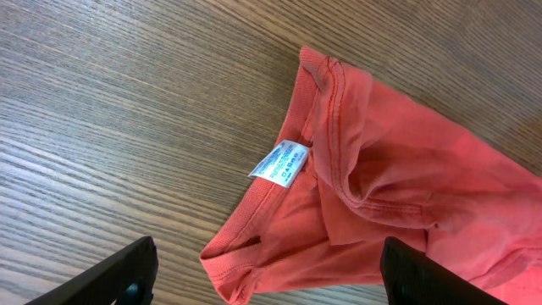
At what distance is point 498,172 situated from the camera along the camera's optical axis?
219mm

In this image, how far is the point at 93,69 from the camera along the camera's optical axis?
15.8 centimetres

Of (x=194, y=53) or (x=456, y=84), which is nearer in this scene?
(x=194, y=53)

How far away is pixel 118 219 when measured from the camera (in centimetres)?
19.3

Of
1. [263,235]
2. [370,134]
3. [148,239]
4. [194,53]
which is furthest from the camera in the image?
[263,235]

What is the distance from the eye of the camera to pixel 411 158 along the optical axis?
0.656 feet

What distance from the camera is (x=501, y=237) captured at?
0.22 m

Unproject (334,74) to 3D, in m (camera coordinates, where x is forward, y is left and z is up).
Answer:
(0.165, -0.038, 0.047)

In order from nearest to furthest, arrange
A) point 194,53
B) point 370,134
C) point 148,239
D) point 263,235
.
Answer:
point 148,239, point 194,53, point 370,134, point 263,235

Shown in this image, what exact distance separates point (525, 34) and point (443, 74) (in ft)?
0.22

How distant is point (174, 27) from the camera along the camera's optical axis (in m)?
0.16

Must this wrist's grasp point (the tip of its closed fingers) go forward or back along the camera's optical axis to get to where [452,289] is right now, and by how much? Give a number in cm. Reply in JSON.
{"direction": "back", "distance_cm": 3.4}

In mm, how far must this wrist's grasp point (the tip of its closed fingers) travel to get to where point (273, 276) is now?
135

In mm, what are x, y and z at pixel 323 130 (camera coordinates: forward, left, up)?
(173, -32, 14)

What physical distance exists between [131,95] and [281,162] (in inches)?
4.06

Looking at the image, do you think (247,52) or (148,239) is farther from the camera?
(247,52)

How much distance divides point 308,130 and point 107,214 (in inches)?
5.98

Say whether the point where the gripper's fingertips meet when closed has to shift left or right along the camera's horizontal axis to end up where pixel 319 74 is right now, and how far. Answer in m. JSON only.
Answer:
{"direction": "right", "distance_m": 0.031}

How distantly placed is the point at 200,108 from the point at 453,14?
181mm

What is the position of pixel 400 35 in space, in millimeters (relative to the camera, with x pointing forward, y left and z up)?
(182, -87, 79)

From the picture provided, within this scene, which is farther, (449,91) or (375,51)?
(449,91)

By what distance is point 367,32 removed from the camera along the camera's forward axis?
0.584 ft

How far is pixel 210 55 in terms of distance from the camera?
0.17m

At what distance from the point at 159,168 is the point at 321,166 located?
0.11 m

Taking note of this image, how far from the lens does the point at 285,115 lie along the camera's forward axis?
0.19m

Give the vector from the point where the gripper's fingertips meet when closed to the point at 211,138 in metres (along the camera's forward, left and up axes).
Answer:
(0.089, 0.039, 0.044)

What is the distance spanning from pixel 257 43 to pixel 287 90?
35mm
